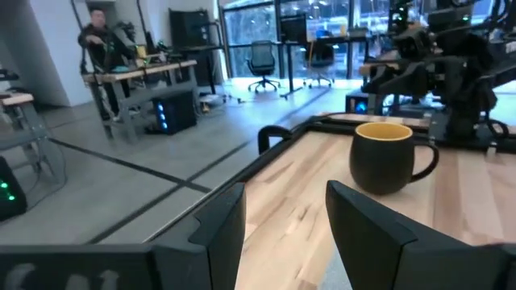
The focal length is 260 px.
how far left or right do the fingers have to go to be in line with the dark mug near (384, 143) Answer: Close to 17.9 cm to the right.
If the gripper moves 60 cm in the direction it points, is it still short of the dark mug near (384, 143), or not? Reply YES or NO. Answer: NO
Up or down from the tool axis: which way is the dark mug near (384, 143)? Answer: You'd move down.
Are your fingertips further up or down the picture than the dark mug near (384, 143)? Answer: The fingertips are further down in the picture.
